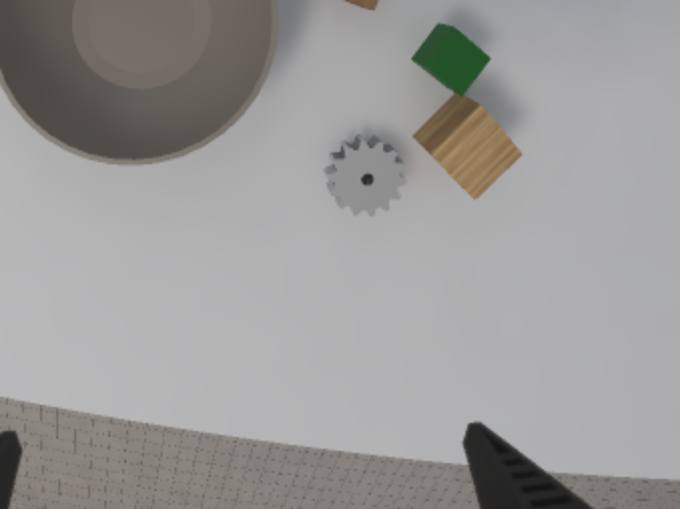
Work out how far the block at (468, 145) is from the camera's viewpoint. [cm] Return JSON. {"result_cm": 29.4}
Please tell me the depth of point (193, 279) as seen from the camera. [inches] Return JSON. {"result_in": 13.6}
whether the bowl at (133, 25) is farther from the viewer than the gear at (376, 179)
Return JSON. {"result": false}
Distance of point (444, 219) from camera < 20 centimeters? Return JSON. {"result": false}
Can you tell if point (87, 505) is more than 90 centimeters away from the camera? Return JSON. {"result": true}
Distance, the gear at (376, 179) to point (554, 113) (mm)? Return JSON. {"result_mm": 120}
